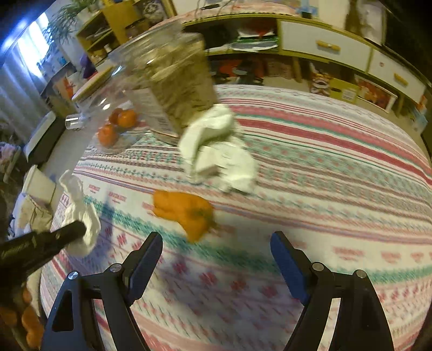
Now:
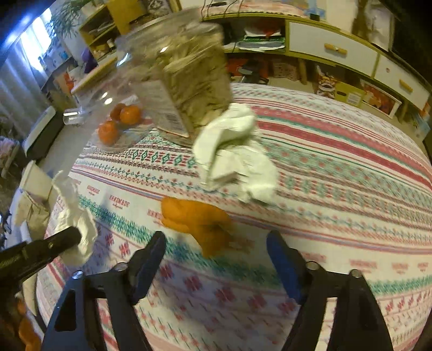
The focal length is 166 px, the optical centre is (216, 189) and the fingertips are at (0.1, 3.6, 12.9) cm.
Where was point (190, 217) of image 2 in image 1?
[177, 208]
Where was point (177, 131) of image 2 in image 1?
[167, 131]
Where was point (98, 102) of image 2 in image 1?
[97, 108]
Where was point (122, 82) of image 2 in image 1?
[118, 89]
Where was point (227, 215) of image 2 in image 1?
[210, 205]
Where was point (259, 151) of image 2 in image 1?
[237, 146]
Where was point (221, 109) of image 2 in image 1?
[205, 110]
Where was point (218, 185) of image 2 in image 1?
[202, 178]
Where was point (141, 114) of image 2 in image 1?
[137, 118]
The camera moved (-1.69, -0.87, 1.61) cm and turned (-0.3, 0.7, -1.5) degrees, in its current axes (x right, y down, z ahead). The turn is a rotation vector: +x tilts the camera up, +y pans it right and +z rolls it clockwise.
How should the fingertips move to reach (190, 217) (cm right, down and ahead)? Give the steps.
Same point in image 1: (177, 208)
Lens distortion: small
Corrected for the turn = (177, 208) rotated by (0.3, -0.7, 1.5) degrees = (174, 206)
Parallax in x = 174 − 190 = -16 px
Pixels from centre = 174 − 216 = -42 px
Depth = (focal length × move right − pixels from centre × move ahead) / parallax = (166 × (-1.69) − (-42) × 1.61) / (-16) = (-280.54 − (-67.62)) / (-16) = -212.92 / (-16) = 13.3 cm
Right of the camera = (x − centre x) × depth / focal length = (190 − 216) × 13.3 / 166 = -2.1 cm
Down from the camera = (y − centre y) × depth / focal length = (217 − 189) × 13.3 / 166 = 2.2 cm
From the fingertips = (right, down, depth) − fingertips = (-2.1, 2.2, 13.3) − (0.1, 3.6, 12.9) = (-2.2, -1.4, 0.4) cm
Between the fingers? maybe
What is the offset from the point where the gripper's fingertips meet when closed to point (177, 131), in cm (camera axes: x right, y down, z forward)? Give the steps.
Same point in image 1: (167, 131)
Lens distortion: too large to triangulate
Depth by eye ≈ 16.8 cm
Right of the camera ≈ -4.2 cm
Down from the camera ≈ -6.3 cm
From the fingertips = (right, down, depth) − fingertips = (-4.2, -6.3, 16.8) − (0.1, 3.6, 12.9) = (-4.3, -9.9, 3.9) cm
Between the fingers? no
